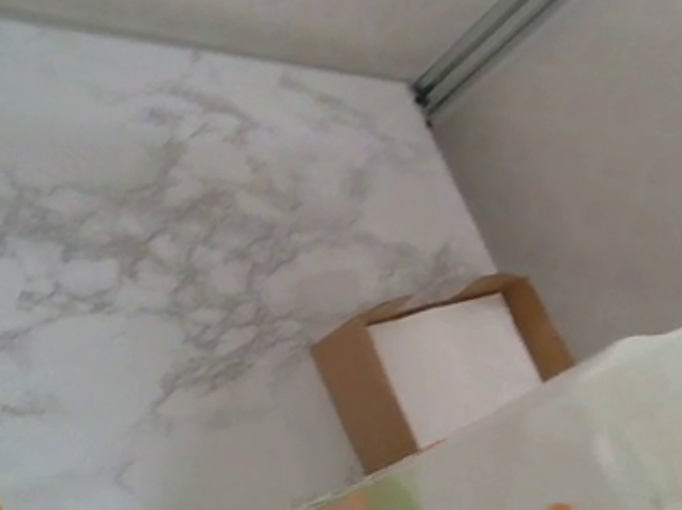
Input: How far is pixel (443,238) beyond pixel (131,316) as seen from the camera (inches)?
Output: About 9.4 in.
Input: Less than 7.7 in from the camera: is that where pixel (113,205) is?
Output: no
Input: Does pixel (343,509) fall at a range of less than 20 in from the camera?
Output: yes
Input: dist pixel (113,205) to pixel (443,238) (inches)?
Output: Roughly 12.2 in in a straight line.
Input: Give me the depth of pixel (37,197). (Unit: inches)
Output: The depth is 17.9 in.
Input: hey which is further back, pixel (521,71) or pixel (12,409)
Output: Farther: pixel (521,71)
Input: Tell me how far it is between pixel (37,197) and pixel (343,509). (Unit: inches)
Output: 11.1 in
